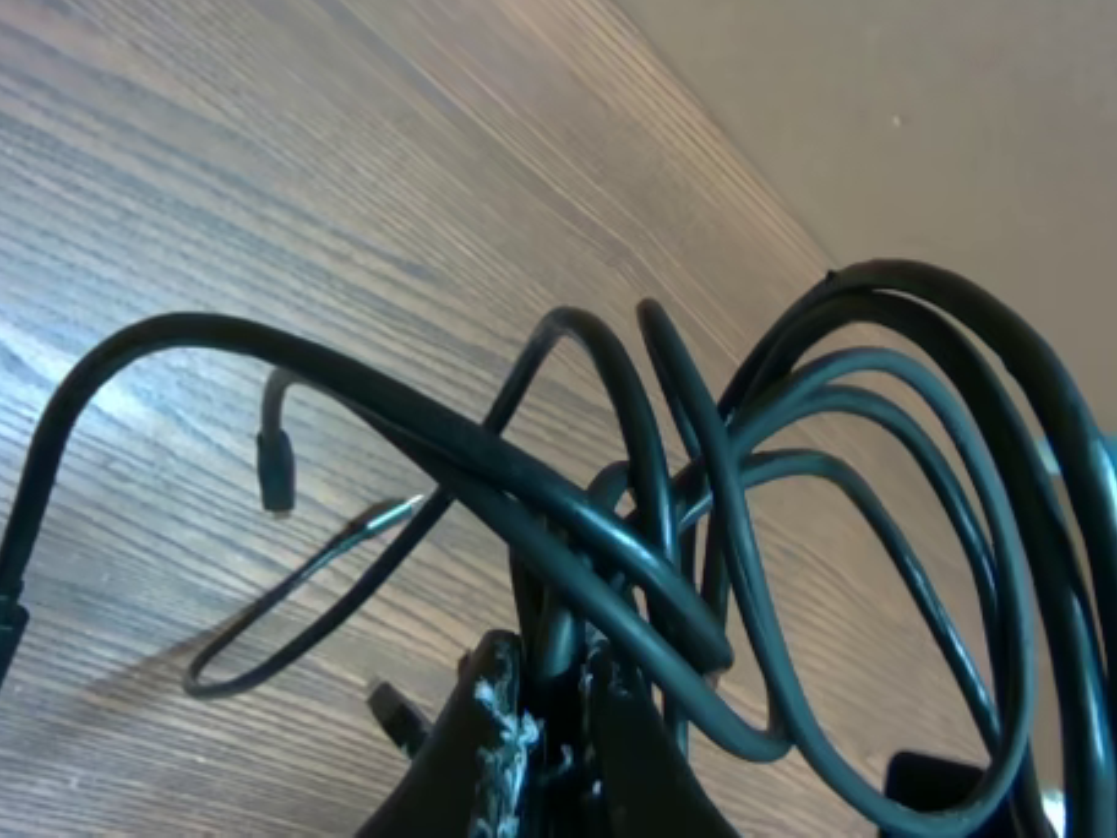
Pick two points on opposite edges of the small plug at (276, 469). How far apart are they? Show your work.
True span ≈ 3.5 cm
Opposite edges: (276, 430), (276, 513)
Span in pixels = 513 − 430 = 83 px
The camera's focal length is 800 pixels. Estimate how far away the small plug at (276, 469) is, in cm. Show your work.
Depth = focal length × true span ÷ span in pixels = 800 × 3.5 ÷ 83 = 33.7 cm
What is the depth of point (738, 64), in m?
0.549
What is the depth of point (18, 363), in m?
0.277
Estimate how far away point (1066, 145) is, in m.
0.528
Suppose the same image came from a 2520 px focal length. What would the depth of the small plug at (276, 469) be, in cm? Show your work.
Depth = focal length × true span ÷ span in pixels = 2520 × 3.5 ÷ 83 = 106.3 cm
